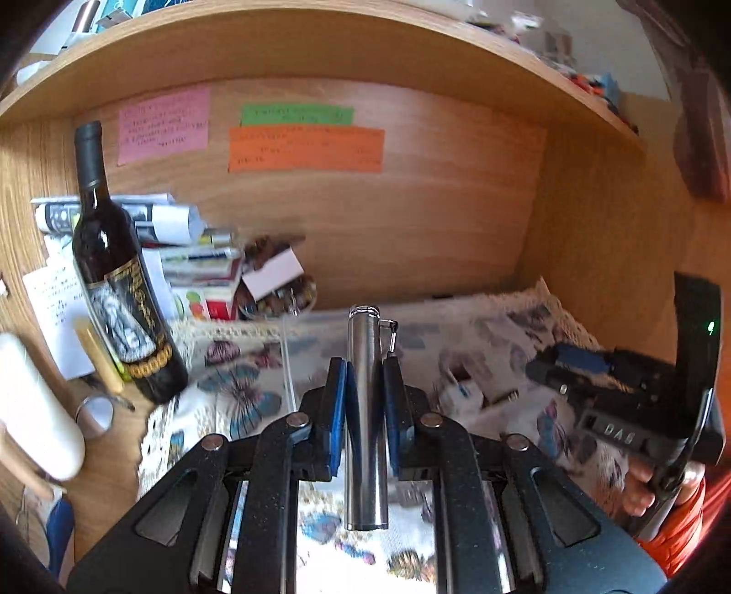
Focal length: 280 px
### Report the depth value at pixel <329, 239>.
In camera coordinates, pixel <329, 239> has a depth of 40.2 cm.

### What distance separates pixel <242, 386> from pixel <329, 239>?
A straight line from pixel <242, 386> to pixel <329, 239> would be 23.6 cm long.

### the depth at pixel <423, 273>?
Looking through the camera, pixel <423, 273> is about 47.6 cm away.

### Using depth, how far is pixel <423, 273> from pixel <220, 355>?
From pixel <423, 273> to pixel <220, 355> it is 34.3 cm.

